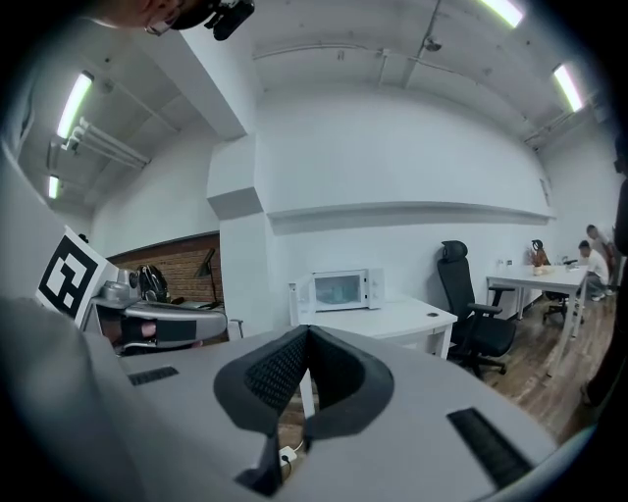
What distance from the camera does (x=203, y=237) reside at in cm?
123.8

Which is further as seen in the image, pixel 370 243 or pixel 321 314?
pixel 370 243

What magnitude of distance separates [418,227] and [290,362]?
4.546ft

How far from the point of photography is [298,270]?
3.834ft

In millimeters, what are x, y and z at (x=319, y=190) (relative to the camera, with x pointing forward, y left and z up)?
(1029, -43, 443)

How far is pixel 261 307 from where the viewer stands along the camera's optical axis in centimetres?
99.1

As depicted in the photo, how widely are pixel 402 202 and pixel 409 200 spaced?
2.13 inches

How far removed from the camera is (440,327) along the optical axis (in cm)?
52.8

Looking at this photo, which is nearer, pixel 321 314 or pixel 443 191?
pixel 321 314

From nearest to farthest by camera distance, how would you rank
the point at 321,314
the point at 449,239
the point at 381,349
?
the point at 381,349 < the point at 321,314 < the point at 449,239

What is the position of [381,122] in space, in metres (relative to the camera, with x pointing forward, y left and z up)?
(1.022, -0.616, 1.180)

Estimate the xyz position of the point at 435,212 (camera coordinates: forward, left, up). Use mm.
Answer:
(1087, -1091, 353)

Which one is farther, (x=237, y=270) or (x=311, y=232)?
(x=311, y=232)

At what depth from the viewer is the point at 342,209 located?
1119mm

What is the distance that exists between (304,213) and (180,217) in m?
1.262

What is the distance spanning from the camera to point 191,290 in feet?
4.033

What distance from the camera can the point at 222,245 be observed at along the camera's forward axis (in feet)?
3.433

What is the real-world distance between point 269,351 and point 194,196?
1.667m

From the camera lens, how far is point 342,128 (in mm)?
1044

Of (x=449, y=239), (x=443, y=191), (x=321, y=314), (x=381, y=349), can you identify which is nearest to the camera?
(x=381, y=349)

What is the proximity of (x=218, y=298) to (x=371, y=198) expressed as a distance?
1.499m

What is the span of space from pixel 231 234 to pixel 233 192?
31.9 cm

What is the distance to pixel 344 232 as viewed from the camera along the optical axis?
115.2 centimetres
